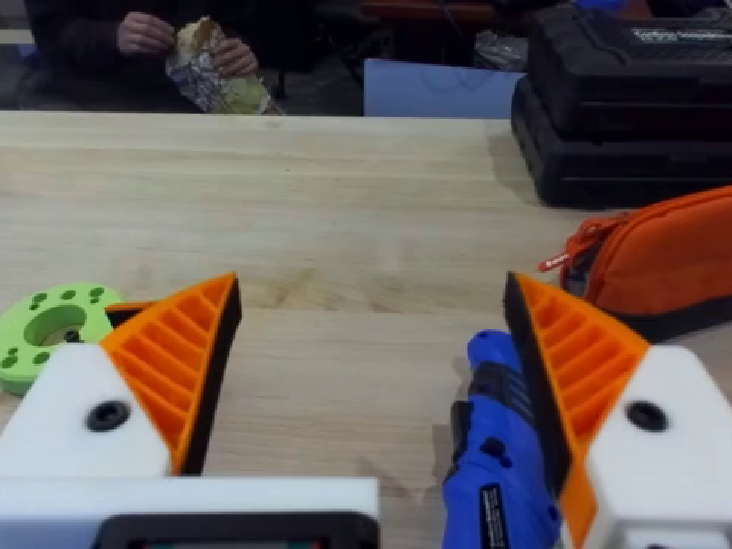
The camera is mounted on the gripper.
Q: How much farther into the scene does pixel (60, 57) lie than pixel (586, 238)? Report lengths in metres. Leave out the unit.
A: 0.970
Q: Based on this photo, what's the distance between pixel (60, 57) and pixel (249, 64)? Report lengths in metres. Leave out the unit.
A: 0.464
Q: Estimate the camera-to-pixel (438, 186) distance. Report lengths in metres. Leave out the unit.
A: 0.525
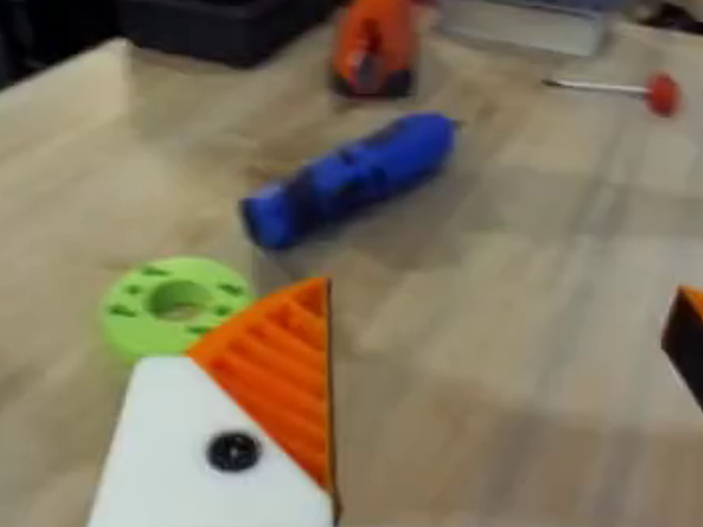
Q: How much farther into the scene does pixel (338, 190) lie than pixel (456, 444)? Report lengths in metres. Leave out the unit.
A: 0.137
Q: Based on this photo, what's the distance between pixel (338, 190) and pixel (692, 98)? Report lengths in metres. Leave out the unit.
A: 0.424
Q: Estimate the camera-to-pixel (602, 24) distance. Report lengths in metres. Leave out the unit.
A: 0.779
